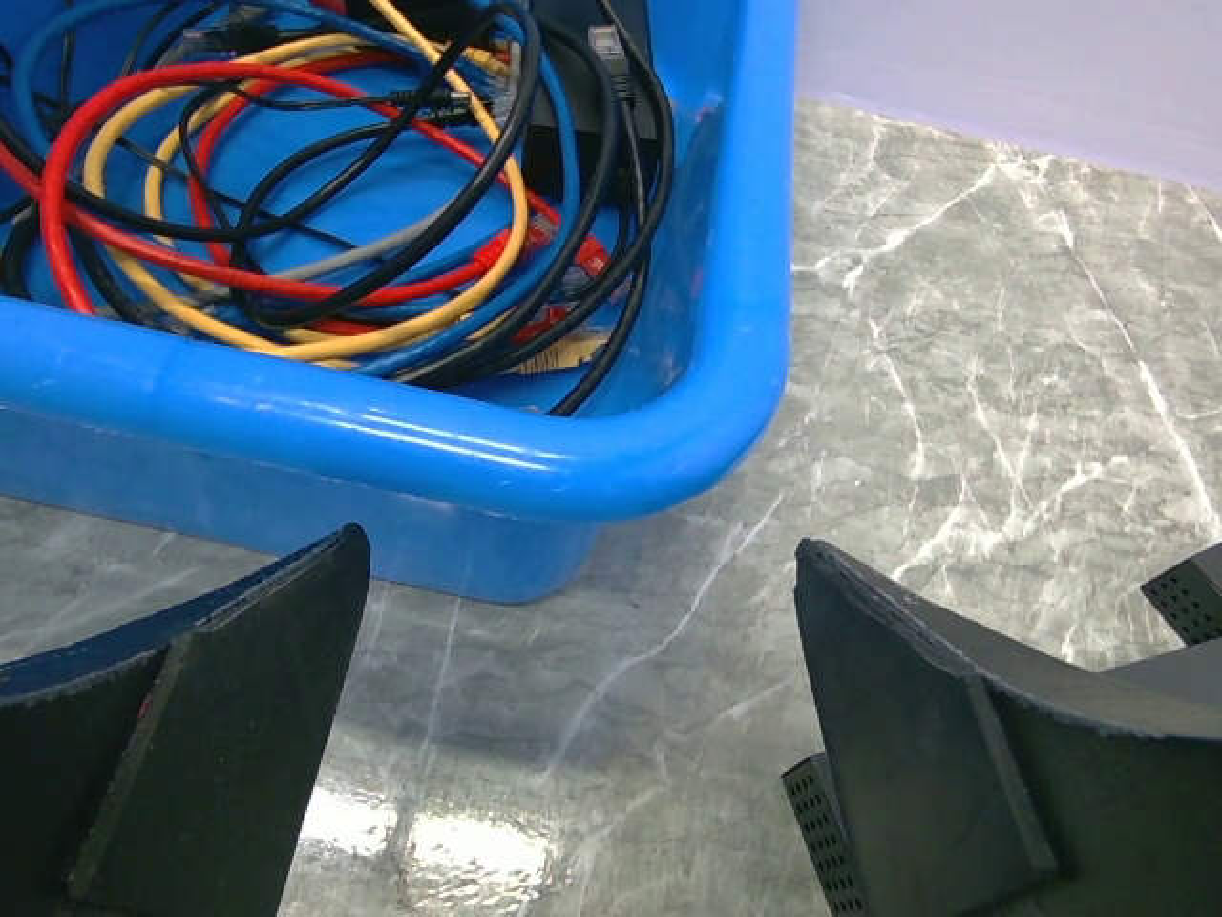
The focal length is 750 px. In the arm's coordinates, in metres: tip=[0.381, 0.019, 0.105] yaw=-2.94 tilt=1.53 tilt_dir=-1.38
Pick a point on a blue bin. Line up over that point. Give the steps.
Blue bin: at (482, 497)
Where the gripper would land: (578, 552)
Gap right in the picture ≈ -0.018 m
Gap up in the picture ≈ -0.009 m, after correcting for the viewing angle (in raw pixels, the point is above the landing spot)
Picture right, in the arm's axes = (cos(yaw), sin(yaw)) = (cos(-2.94), sin(-2.94)) = (-0.980, -0.200)
Picture up, in the arm's axes = (-sin(yaw), cos(yaw)) = (0.200, -0.980)
Move = gap right · picture right + gap up · picture up = -0.018 · (-0.980, -0.200) + (-0.009) · (0.200, -0.980) = (0.016, 0.012) m
Goal = tip + move = (0.381, 0.019) + (0.016, 0.012) = (0.397, 0.031) m
Length of the move = √(0.016² + 0.012²) = 0.02000 m
Lined up to begin with (within 0.02 m)? 0.02000 ≥ 0.02, so no
